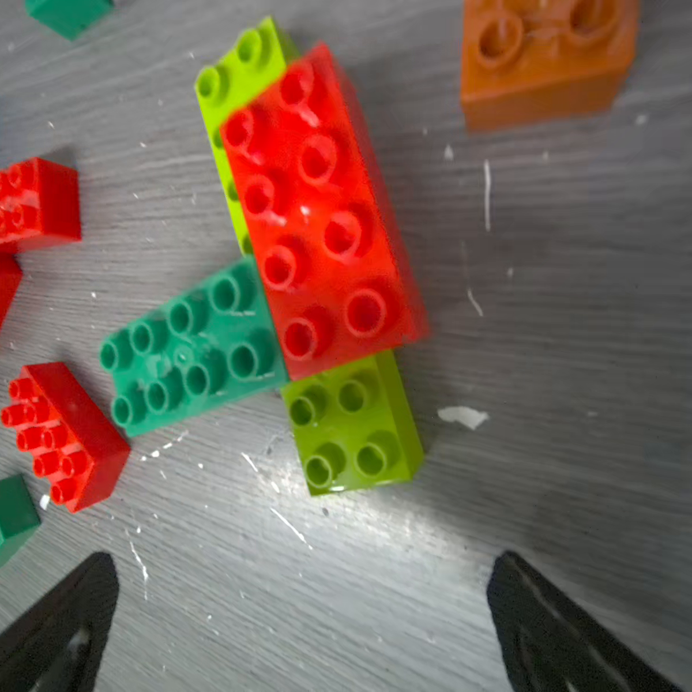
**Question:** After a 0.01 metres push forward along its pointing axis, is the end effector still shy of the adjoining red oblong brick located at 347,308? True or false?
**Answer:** true

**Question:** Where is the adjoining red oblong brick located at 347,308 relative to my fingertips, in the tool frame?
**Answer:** right by 0.008 metres, up by 0.056 metres, forward by 0.021 metres

